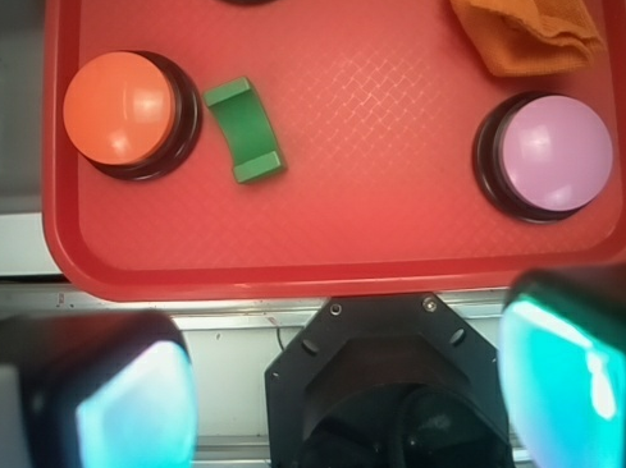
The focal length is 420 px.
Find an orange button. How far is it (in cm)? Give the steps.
Pixel: (120, 105)
Edge pixels: (119, 53), (119, 164)
Span in the image = 164 - 53 = 111 px
True span: about 6.7 cm
Depth = focal length * true span / span in the image = 420 * 6.7 / 111 = 25.4 cm
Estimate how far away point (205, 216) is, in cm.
27.7
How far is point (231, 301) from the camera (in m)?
0.280
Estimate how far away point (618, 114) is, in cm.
28.5
